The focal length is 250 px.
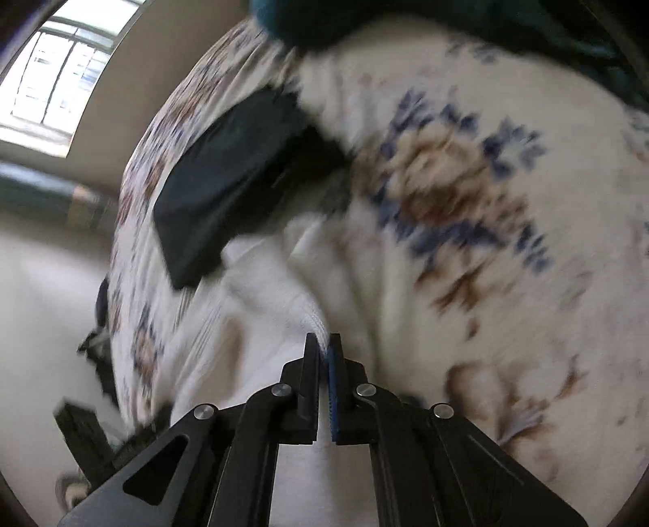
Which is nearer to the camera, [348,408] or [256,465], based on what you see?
[256,465]

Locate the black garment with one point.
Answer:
[231,182]

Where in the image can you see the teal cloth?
(446, 20)

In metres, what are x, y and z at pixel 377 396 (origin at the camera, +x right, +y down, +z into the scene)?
(0.017, 0.042, 0.078)

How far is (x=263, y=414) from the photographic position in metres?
0.069

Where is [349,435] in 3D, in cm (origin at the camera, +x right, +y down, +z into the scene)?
(0.7, 5.0, 6.7)

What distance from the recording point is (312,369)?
9.6 centimetres

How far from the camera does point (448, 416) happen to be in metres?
0.067

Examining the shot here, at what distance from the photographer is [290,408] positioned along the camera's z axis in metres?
0.078

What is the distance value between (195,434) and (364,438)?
0.175 ft

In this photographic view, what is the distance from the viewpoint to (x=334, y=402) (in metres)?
0.080

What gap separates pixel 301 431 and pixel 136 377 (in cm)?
38.1

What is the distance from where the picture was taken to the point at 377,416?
0.069 m

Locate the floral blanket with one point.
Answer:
(466, 202)

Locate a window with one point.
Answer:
(61, 68)

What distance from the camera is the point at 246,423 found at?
6.4cm

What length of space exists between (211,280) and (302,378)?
17.5 cm

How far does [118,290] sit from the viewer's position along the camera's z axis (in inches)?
14.88

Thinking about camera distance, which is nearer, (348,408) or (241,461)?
(241,461)
